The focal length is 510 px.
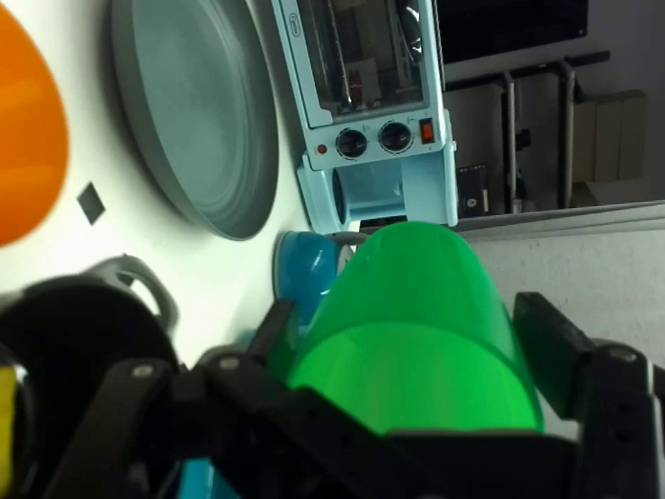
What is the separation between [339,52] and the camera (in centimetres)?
63.7

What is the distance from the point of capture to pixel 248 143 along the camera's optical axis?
1.647 feet

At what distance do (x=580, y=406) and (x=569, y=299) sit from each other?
155.0 centimetres

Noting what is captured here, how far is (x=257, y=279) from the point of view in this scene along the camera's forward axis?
527 millimetres

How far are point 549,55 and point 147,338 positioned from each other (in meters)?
3.808

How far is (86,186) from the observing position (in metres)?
0.287

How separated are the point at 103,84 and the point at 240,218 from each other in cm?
16.8

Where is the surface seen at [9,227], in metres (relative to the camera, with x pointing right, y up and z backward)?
(-0.108, 0.007, -0.164)

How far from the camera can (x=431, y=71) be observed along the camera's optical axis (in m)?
0.605

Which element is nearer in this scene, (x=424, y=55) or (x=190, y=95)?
(x=190, y=95)

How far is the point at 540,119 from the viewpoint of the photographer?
370.0 centimetres

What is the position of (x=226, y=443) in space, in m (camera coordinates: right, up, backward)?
(-0.025, -0.045, -0.115)

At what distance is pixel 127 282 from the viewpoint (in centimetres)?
19.1

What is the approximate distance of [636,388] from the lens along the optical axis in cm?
10.3

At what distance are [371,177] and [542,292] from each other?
38.62 inches

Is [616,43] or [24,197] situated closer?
[24,197]

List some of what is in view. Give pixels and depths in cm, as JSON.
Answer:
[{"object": "dark pot", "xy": [79, 333], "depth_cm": 19.2}, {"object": "green cup", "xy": [411, 277], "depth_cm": 15.7}]

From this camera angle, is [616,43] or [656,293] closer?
[656,293]
